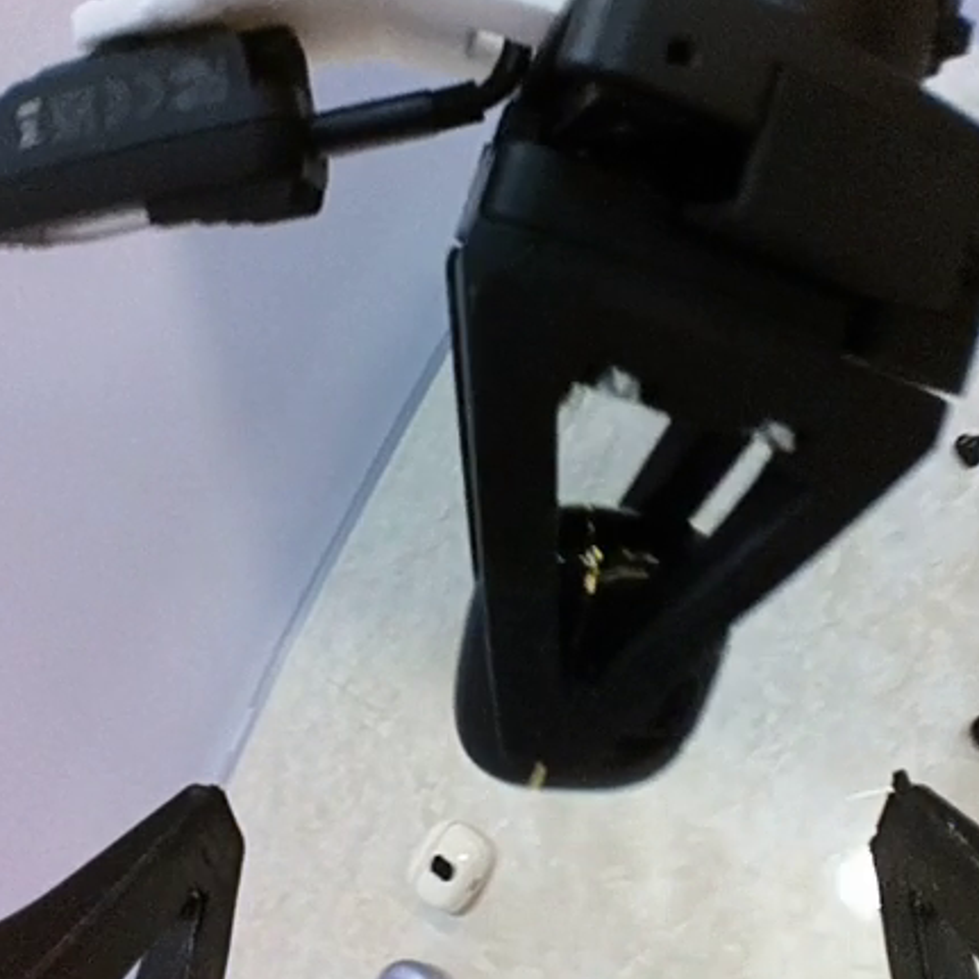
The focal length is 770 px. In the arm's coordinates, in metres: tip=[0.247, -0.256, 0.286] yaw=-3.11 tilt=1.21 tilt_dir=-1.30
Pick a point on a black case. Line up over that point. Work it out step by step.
Black case: pixel (582, 714)
Spot straight below the gripper: (895, 919)
Offset right in the picture ~ -0.001 m
Offset up in the picture ~ 0.022 m
Picture right, in the arm's axes = (cos(yaw), sin(yaw)) = (cos(-3.11), sin(-3.11)) = (-1.000, -0.032)
Picture up, in the arm's axes = (-sin(yaw), cos(yaw)) = (0.032, -1.000)
Move = offset right * picture right + offset up * picture up = -0.001 * (-1.000, -0.032) + 0.022 * (0.032, -1.000) = (0.002, -0.022) m
Goal = tip + move = (0.247, -0.256) + (0.002, -0.022) = (0.249, -0.278) m
Length of the move = sqrt(0.002**2 + (-0.022)**2) = 0.022 m
Already lined up (within 0.02 m)? 0.022 >= 0.02, so no
